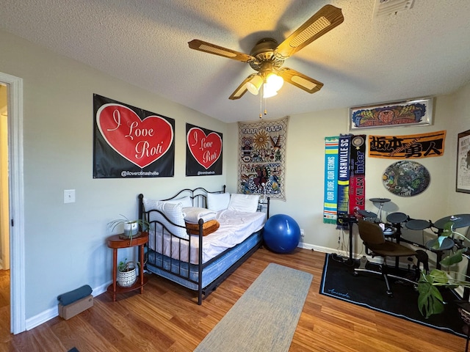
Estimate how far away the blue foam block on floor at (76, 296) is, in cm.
177.0
